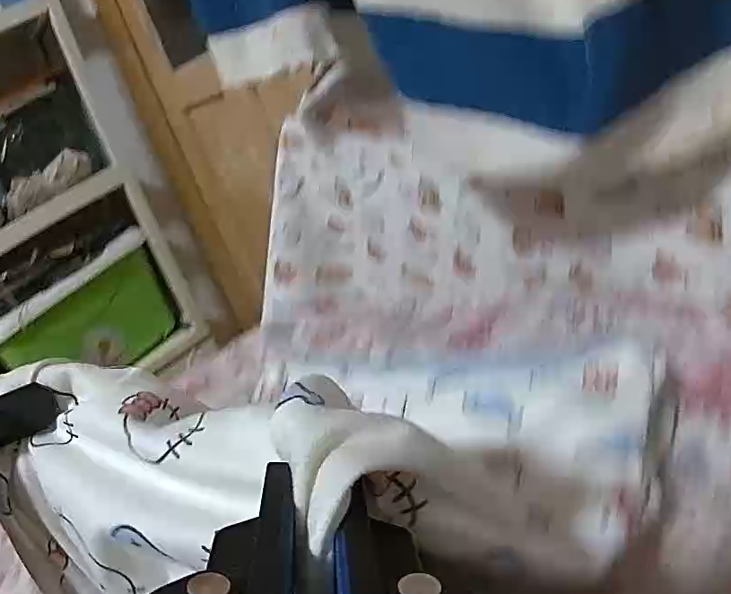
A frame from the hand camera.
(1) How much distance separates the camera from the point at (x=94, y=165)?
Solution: Looking through the camera, the point at (x=94, y=165) is about 111.9 cm away.
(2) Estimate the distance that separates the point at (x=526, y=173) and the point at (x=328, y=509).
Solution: The vector from the point at (x=526, y=173) to the point at (x=328, y=509) has a length of 26.5 cm.
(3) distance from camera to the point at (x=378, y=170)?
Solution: Looking through the camera, the point at (x=378, y=170) is about 53.6 cm away.
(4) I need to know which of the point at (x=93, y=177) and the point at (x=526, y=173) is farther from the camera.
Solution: For the point at (x=93, y=177) versus the point at (x=526, y=173), the deeper object is the point at (x=93, y=177).
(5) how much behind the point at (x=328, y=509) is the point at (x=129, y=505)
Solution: The range offset of the point at (x=129, y=505) beyond the point at (x=328, y=509) is 4.1 cm.
